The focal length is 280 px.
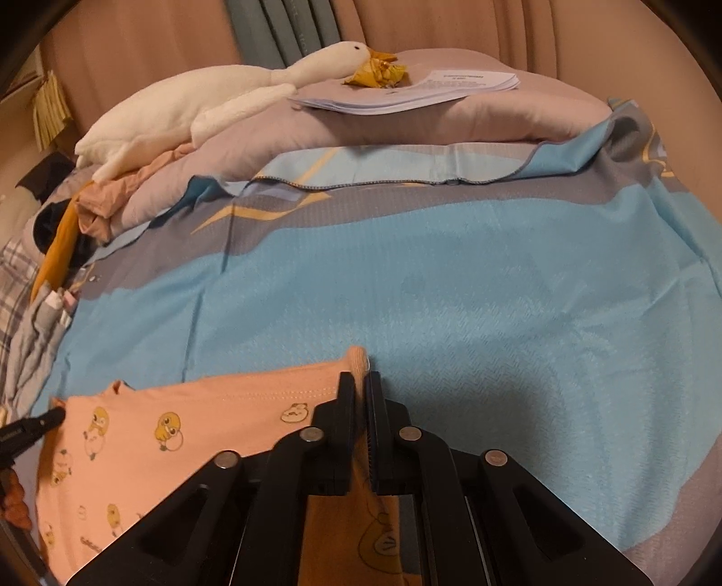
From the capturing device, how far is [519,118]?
0.775ft

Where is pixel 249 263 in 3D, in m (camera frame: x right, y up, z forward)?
(-0.085, 0.037, 0.203)

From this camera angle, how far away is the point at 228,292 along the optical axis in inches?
7.50

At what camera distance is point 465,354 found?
13.0 centimetres

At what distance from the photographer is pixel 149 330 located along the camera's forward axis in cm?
18.9

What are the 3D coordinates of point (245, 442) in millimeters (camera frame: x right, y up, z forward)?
(-55, -64, 116)

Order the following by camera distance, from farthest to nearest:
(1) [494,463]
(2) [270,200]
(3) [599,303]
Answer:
(2) [270,200]
(3) [599,303]
(1) [494,463]

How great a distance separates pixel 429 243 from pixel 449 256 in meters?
0.017

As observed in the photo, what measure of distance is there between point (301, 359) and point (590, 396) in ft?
0.508

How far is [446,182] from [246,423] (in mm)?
244

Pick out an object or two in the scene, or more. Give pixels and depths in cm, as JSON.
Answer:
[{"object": "garment", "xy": [158, 432], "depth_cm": 12.4}, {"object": "white plush goose", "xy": [216, 99], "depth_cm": 40.1}]

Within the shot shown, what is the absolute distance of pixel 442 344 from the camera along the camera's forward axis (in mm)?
136

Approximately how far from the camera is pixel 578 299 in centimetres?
12.9

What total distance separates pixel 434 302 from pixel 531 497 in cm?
11.5

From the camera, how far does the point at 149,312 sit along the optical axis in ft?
0.661

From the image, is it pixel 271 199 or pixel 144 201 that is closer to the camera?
pixel 271 199

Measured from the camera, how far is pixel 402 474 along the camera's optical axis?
0.218ft

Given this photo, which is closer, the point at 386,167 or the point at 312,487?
the point at 312,487
